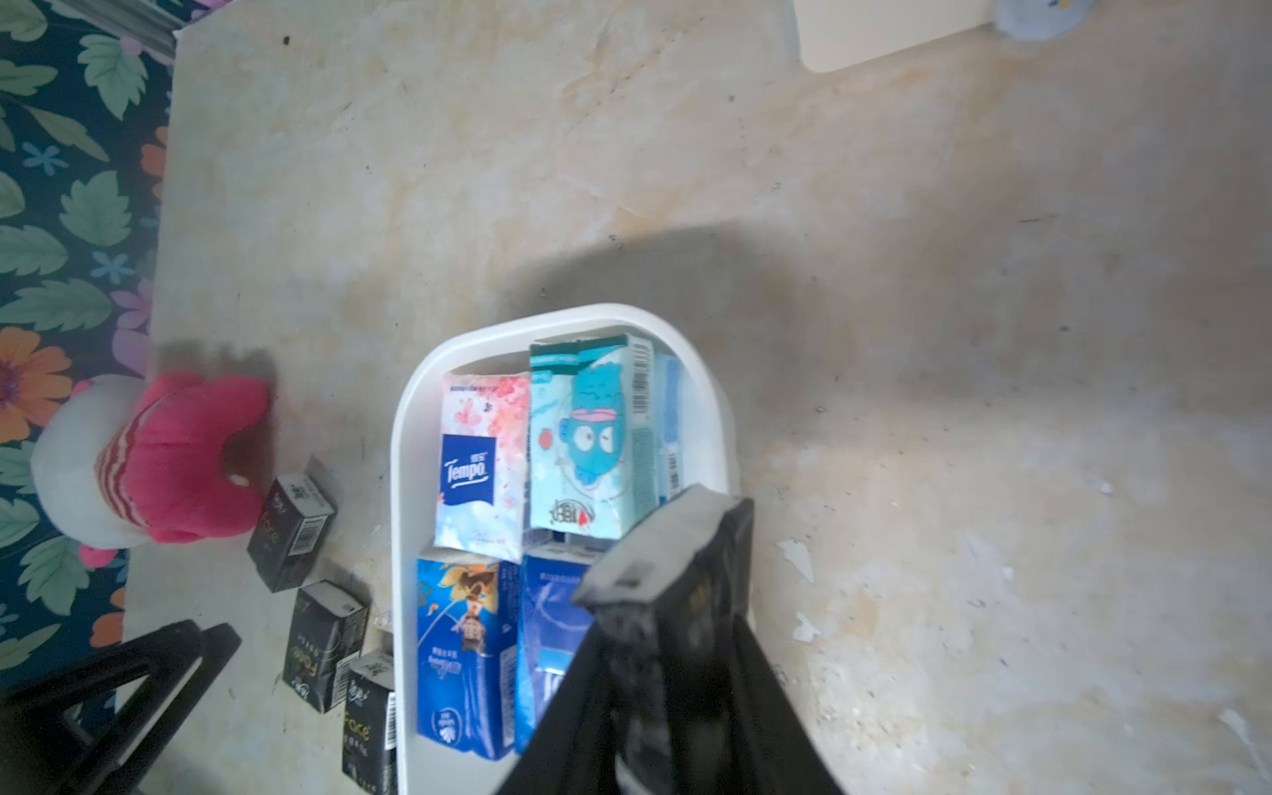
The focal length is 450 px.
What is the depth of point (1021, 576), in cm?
16.8
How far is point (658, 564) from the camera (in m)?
0.074
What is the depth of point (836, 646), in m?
0.191
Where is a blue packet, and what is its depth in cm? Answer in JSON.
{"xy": [470, 586], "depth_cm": 18.9}
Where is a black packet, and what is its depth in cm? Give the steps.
Location: (328, 617)
Opposite edges: (288, 639), (358, 653)
Size in pixels = sqrt((358 - 288)**2 + (653 - 639)**2) = 71 px
Physical size ~ 4.8 cm
Depth = focal length * physical size / size in pixels = 450 * 4.8 / 71 = 30.4 cm
